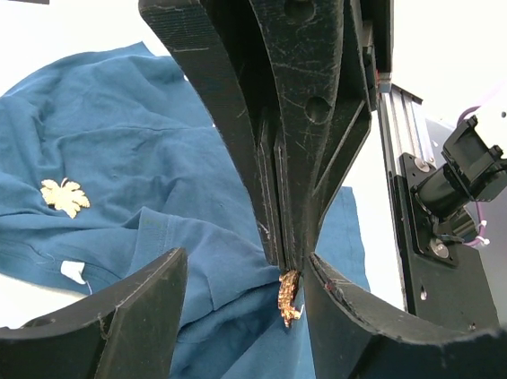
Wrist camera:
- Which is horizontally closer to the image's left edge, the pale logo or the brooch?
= the pale logo
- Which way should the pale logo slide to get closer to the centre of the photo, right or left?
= right
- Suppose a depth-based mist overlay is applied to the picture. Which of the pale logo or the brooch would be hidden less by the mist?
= the brooch
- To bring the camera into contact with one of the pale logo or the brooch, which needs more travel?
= the pale logo
